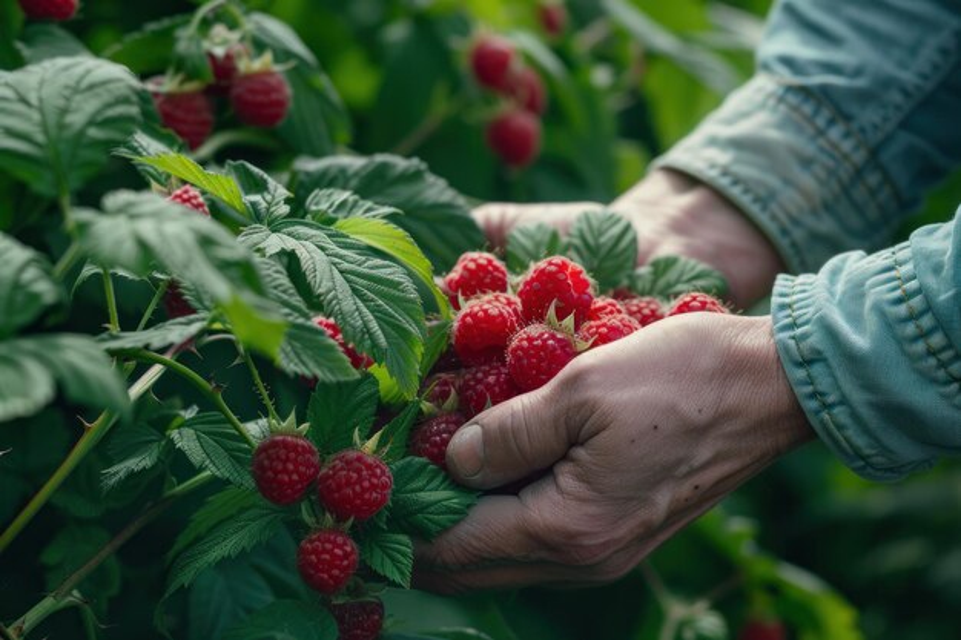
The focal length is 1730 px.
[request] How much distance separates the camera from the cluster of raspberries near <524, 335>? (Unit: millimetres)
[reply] roughly 517 mm
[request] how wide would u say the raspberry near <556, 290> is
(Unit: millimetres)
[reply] roughly 23 mm
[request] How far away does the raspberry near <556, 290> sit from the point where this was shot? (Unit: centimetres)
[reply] roughly 52.5 cm
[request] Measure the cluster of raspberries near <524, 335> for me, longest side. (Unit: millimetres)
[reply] roughly 90 mm
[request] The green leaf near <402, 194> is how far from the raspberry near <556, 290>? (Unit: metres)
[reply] roughly 0.080 m
